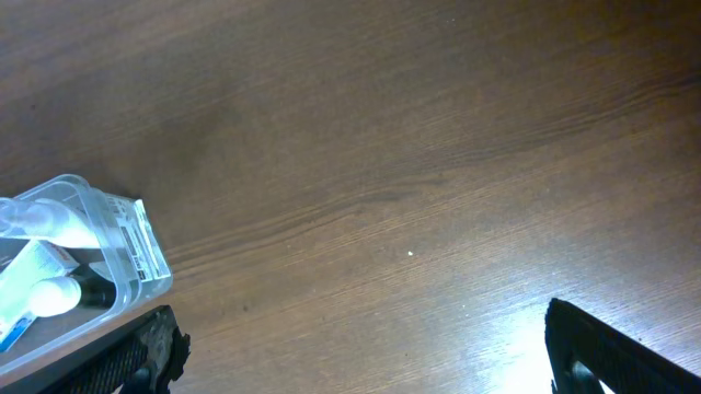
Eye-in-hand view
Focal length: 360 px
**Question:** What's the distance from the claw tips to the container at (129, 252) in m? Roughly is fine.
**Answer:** 0.32 m

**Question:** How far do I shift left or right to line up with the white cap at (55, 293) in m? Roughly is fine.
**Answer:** 0.24 m to the left

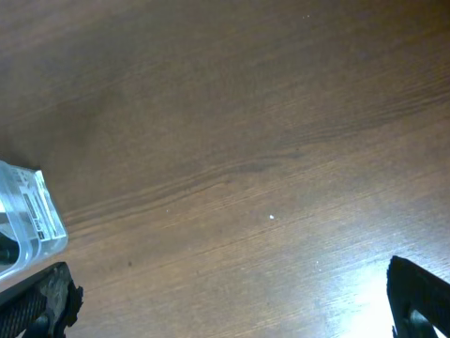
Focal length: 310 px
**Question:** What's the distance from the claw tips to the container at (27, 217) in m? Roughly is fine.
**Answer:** 0.31 m

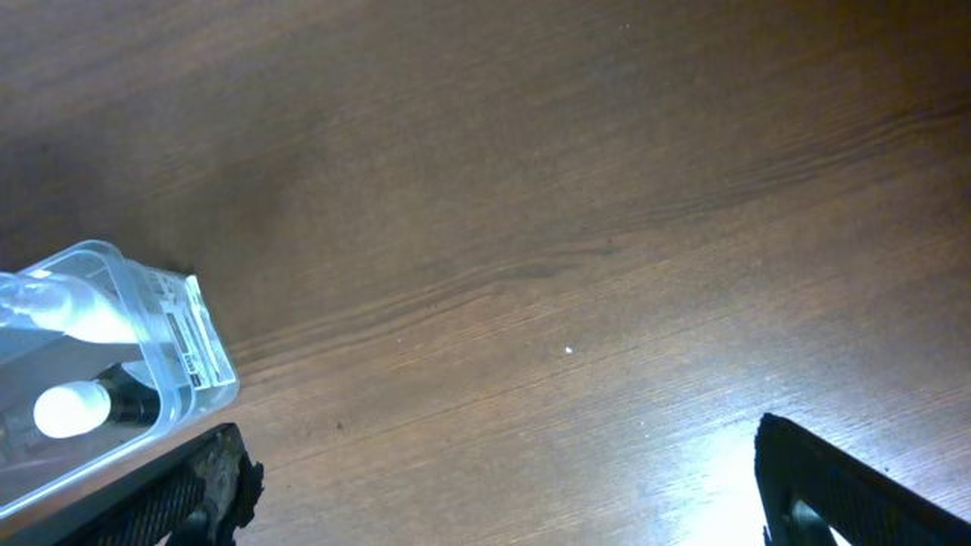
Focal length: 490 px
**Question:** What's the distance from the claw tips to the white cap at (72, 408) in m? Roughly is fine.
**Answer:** 0.30 m

